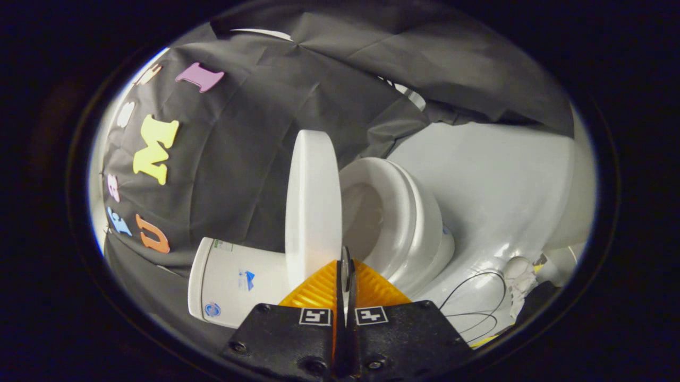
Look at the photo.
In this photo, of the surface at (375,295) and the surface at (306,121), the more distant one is the surface at (306,121).
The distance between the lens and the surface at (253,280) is 383 millimetres.
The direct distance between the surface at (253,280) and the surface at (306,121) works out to 861 millimetres.
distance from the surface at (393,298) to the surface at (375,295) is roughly 11 millimetres
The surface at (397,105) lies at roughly 891 millimetres from the camera.
